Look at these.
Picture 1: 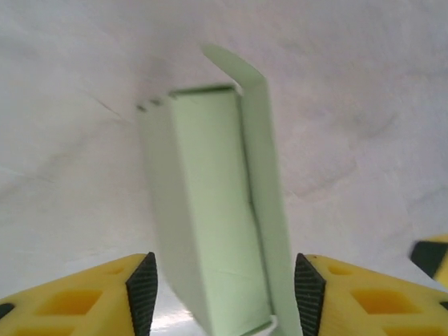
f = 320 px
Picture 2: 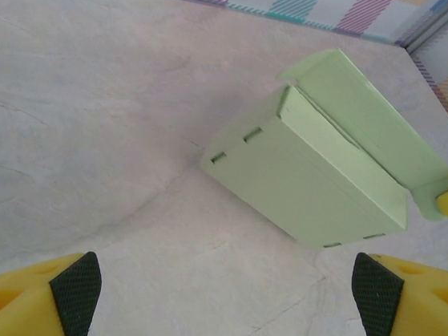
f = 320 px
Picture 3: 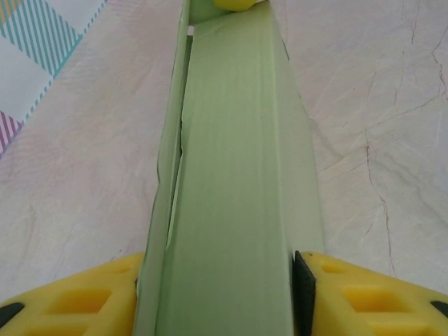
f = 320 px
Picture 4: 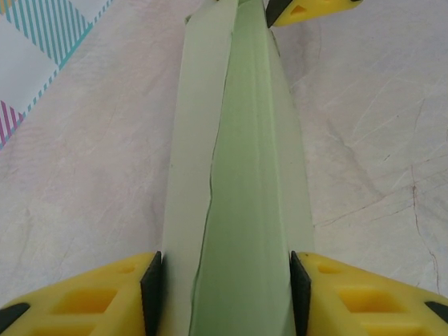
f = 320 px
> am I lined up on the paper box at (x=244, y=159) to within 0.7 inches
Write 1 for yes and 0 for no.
0
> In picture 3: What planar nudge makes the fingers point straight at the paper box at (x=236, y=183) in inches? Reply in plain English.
It needs 0.1 inches right and 0.9 inches up.
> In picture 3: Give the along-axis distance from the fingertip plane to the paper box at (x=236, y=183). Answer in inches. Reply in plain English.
It's 0.5 inches.
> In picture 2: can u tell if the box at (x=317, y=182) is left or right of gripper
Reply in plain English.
I'm going with right.
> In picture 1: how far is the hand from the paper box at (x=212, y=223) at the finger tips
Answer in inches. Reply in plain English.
About 3.3 inches from the paper box at (x=212, y=223).
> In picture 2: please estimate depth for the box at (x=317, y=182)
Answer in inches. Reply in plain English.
It's about 9.7 inches away.
